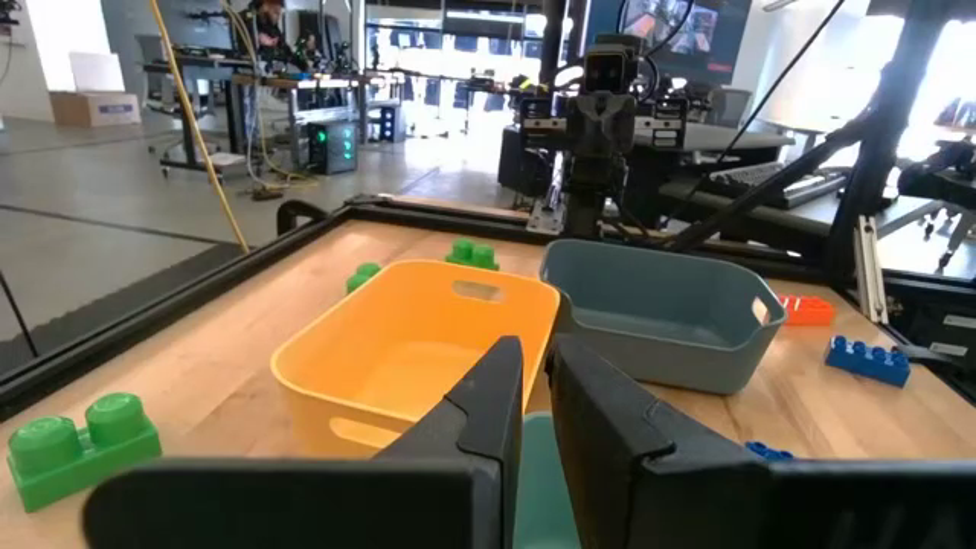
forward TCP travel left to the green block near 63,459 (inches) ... 5
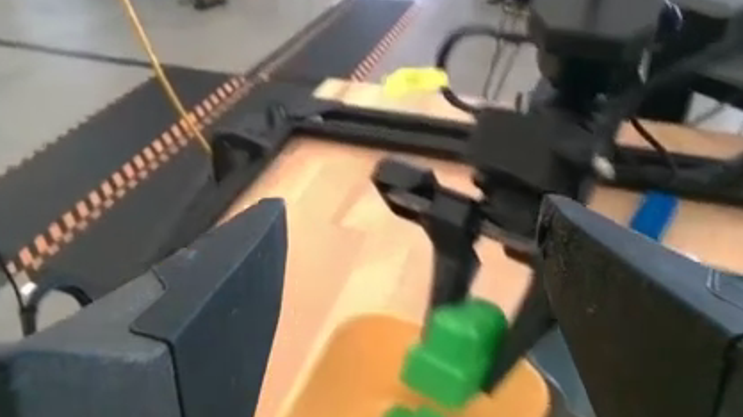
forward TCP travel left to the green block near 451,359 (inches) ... 5
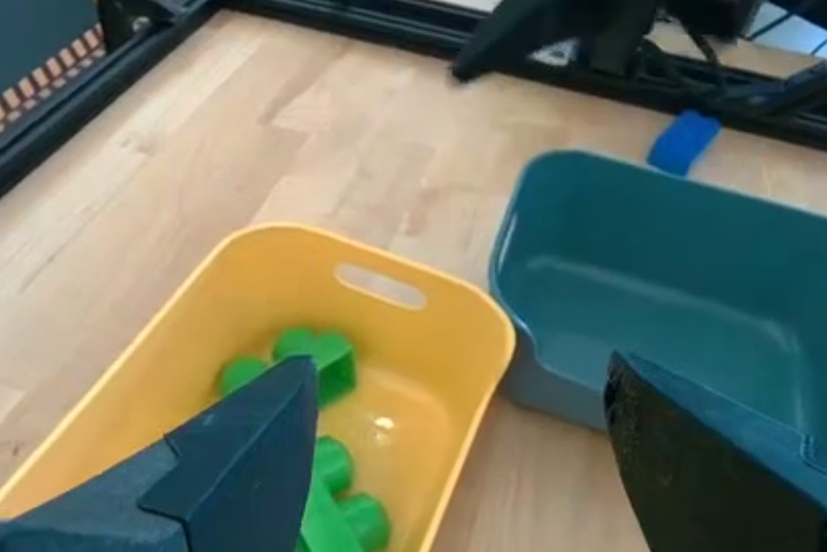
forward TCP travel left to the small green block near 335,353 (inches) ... 8
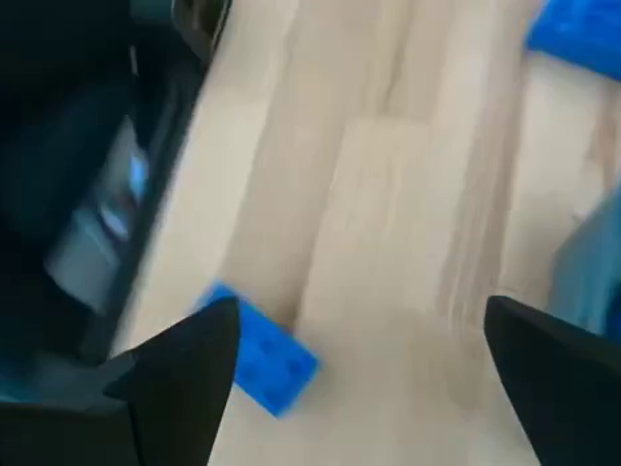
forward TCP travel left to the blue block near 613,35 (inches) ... 5
